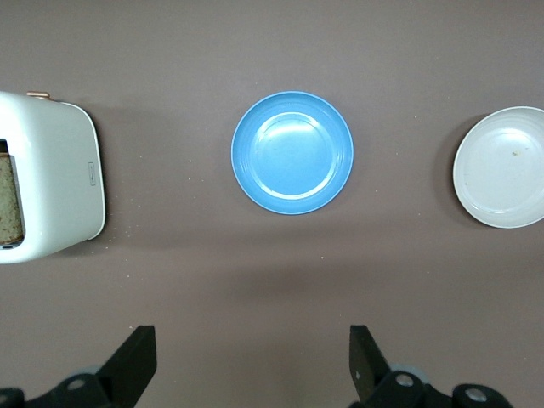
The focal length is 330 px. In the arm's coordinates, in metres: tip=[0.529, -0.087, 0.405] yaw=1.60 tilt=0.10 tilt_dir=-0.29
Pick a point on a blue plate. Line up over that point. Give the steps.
Blue plate: pixel (291, 153)
Spot straight below the gripper: (276, 200)
Gap right in the image ≈ 0.026 m
Gap up in the image ≈ 0.077 m
Image right, in the arm's axes = (cos(yaw), sin(yaw)) = (cos(1.60), sin(1.60)) = (-0.029, 1.000)
Image up, in the arm's axes = (-sin(yaw), cos(yaw)) = (-1.000, -0.029)
Move = gap right × image right + gap up × image up = 0.026 × (-0.029, 1.000) + 0.077 × (-1.000, -0.029) = (-0.078, 0.024) m
Goal = tip + move = (0.529, -0.087) + (-0.078, 0.024) = (0.451, -0.063) m
Distance to move = √((-0.078)² + 0.024²) = 0.082 m
Already lined up (within 0.02 m)? 0.082 ≥ 0.02, so no
